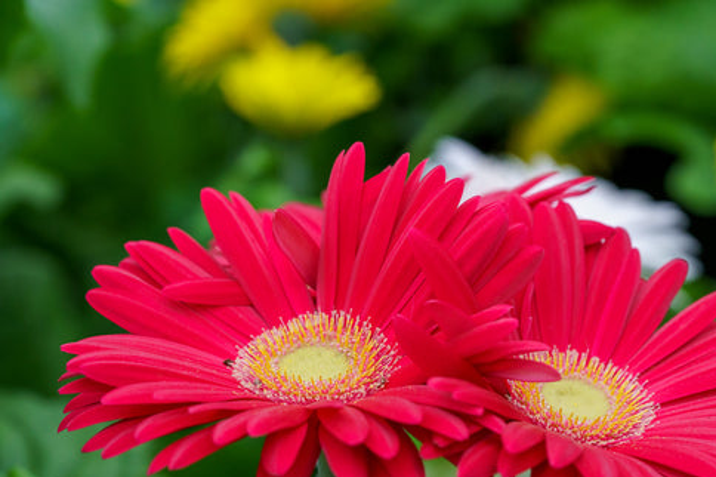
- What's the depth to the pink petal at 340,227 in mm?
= 279
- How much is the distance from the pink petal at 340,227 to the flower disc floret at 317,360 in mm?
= 25
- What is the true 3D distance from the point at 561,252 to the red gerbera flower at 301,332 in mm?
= 52
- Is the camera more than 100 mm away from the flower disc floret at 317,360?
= yes
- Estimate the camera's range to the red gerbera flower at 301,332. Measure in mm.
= 285
